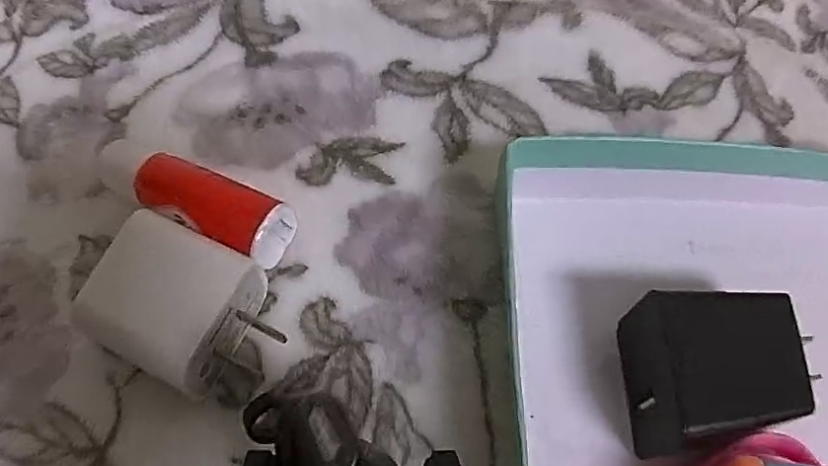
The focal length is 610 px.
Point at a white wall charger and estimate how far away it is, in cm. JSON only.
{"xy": [176, 316], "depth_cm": 15.8}
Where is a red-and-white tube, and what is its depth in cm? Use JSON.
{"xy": [214, 206], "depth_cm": 17.2}
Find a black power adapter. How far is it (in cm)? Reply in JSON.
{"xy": [712, 370], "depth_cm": 13.5}
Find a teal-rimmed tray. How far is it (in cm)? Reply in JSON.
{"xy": [741, 157], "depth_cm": 16.2}
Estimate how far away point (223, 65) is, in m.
0.222
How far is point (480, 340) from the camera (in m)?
0.175
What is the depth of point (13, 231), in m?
0.203
